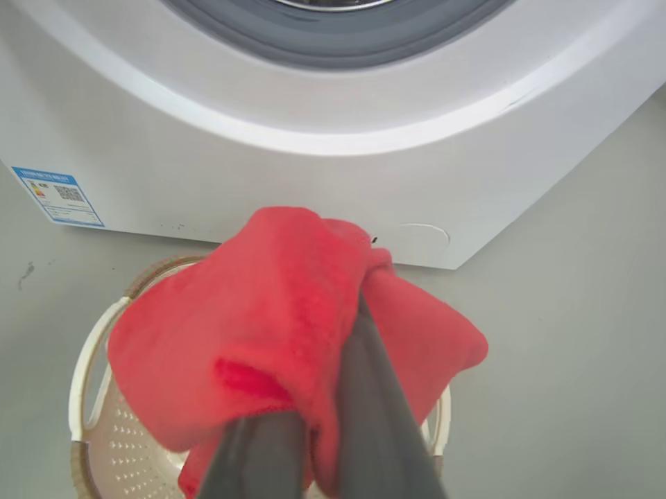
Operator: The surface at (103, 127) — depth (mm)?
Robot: 322 millimeters.
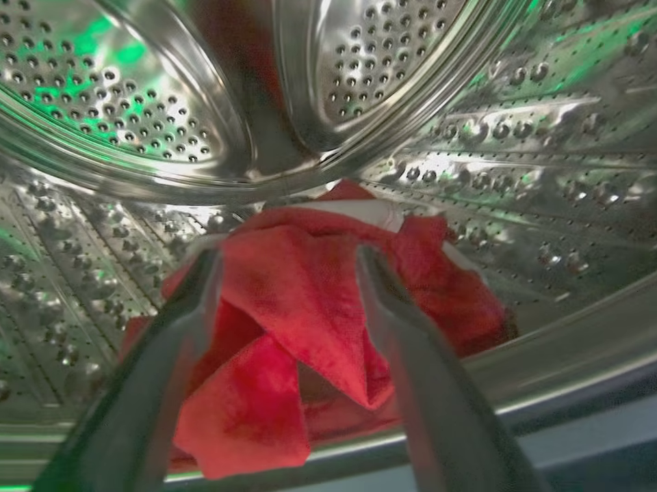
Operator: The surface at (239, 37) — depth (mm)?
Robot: 276 millimeters.
